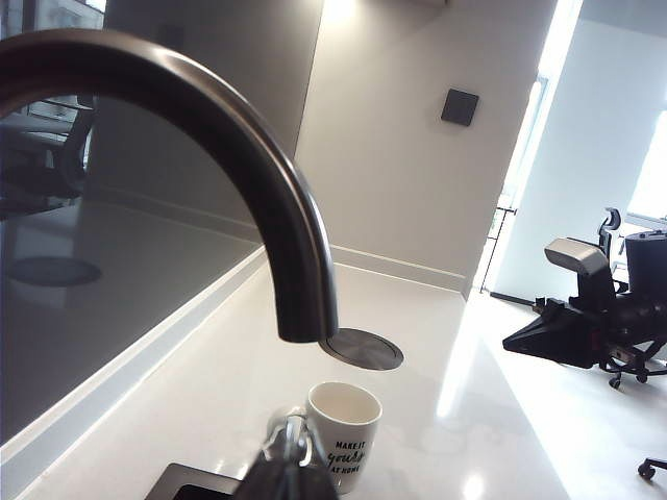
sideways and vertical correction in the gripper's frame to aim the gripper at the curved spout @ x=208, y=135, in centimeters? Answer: Left 3.8 centimeters; up 3.5 centimeters
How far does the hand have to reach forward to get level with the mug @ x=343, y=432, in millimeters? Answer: 282 millimeters
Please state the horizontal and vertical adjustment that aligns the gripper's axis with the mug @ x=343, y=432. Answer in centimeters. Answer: Right 0.7 centimeters; down 33.3 centimeters
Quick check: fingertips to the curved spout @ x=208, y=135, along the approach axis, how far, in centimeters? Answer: 9.7 centimeters
